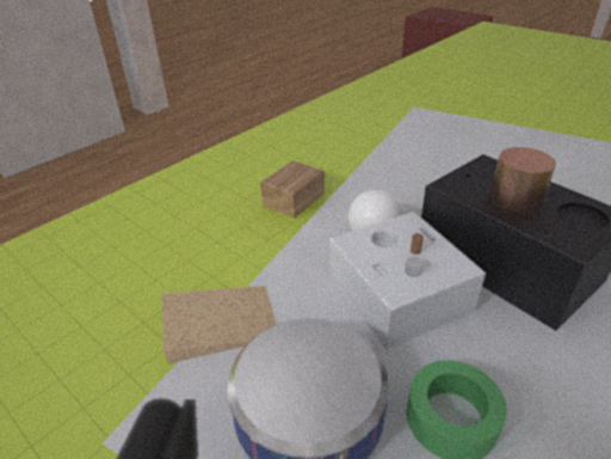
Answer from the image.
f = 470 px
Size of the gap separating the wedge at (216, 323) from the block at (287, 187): 8.6 cm
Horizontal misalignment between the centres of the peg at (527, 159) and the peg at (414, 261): 9.3 cm
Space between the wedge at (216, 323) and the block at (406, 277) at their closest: 4.9 cm
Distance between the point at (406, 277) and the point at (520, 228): 8.1 cm
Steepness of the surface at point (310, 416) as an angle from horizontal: 0 degrees
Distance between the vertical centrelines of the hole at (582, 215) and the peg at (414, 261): 11.9 cm
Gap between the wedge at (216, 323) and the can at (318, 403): 1.5 cm
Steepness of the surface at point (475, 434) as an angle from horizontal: 0 degrees
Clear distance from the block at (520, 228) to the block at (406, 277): 0.7 cm
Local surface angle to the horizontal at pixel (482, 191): 0 degrees
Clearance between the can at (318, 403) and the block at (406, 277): 2.3 cm
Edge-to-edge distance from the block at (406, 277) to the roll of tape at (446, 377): 3.1 cm
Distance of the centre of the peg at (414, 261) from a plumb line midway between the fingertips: 17.7 cm
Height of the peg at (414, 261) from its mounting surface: 0.8 cm
